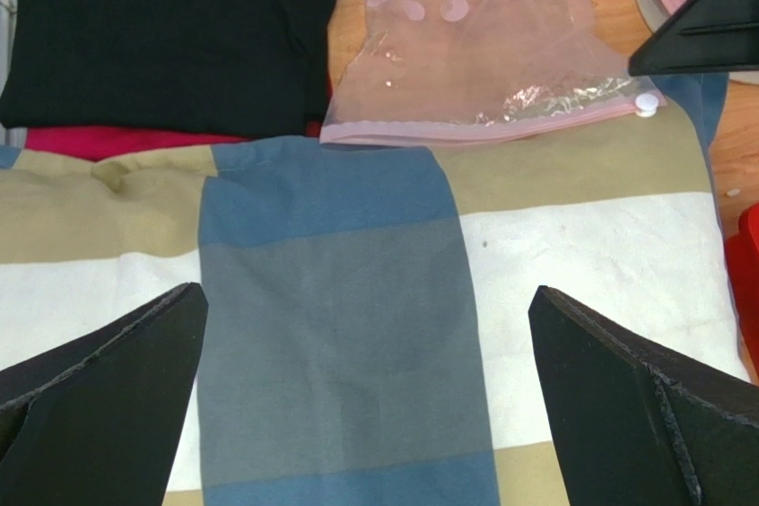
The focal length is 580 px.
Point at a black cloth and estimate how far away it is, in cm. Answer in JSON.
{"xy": [172, 18], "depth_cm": 52.9}
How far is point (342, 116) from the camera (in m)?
0.478
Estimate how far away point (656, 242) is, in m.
0.372
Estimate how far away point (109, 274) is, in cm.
35.6
